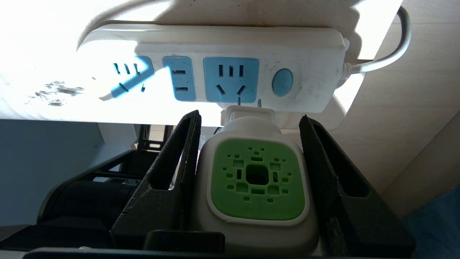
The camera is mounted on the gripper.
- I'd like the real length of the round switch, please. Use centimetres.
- 1.9 centimeters
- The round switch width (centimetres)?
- 1.3 centimeters
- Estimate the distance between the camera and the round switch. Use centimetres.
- 15.1 centimeters
